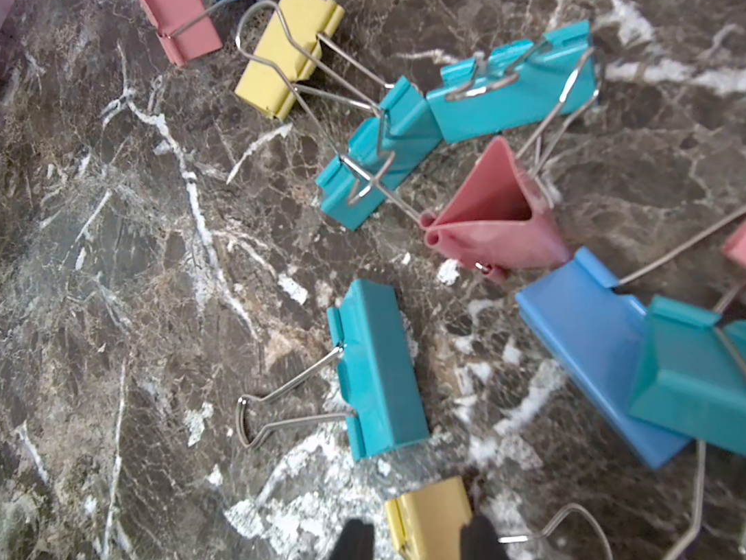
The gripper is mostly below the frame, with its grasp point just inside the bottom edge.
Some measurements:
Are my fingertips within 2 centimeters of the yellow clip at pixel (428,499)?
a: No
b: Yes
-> a
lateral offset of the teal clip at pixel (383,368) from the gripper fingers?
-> 0.9 centimeters left.
